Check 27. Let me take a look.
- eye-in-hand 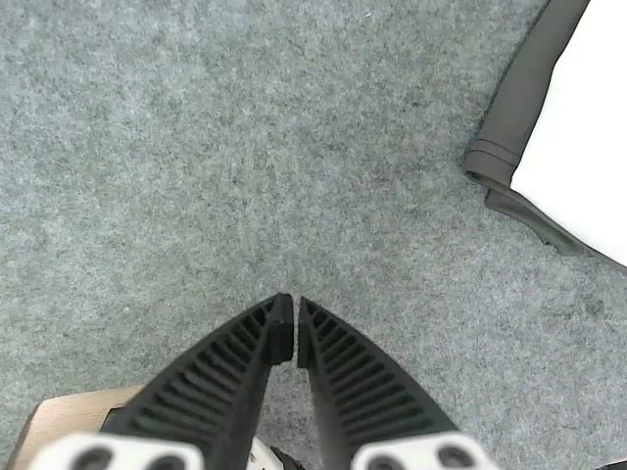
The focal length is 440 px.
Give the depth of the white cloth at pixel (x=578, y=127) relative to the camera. 235 mm.
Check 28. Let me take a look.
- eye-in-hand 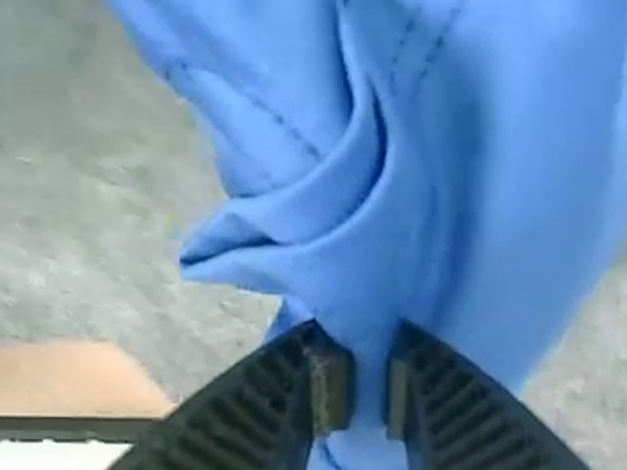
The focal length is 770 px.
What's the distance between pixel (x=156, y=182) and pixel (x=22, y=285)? 56 mm or so.
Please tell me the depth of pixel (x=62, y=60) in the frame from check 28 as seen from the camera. Approximately 210 mm.
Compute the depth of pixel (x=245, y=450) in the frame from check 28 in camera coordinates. Somewhere near 100 mm.
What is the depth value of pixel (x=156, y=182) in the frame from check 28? Close to 223 mm.
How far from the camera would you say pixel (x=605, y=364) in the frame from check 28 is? Estimated at 231 mm.
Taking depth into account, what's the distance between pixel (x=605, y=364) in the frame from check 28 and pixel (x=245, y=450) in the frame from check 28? 164 mm or so.
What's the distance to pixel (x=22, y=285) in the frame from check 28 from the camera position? Approximately 244 mm.
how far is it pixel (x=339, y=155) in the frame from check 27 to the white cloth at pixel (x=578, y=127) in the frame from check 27 About 128 mm.
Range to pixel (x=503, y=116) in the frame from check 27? I'd say 244 mm.
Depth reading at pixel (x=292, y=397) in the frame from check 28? About 112 mm from the camera.
